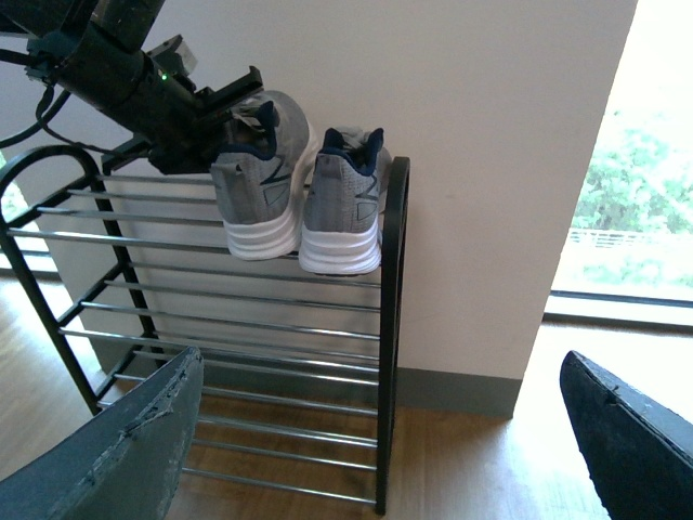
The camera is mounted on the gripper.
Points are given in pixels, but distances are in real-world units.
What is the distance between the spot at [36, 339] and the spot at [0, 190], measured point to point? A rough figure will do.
Around 0.87 m

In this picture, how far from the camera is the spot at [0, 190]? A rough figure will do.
Around 0.50 m

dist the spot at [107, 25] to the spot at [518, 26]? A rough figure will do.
Around 0.42 m

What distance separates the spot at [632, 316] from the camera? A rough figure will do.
Around 1.27 m

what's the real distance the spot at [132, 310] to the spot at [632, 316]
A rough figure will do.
Around 1.33 m

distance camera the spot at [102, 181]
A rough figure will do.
Around 0.65 m

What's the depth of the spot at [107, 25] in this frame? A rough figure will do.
Around 0.29 m

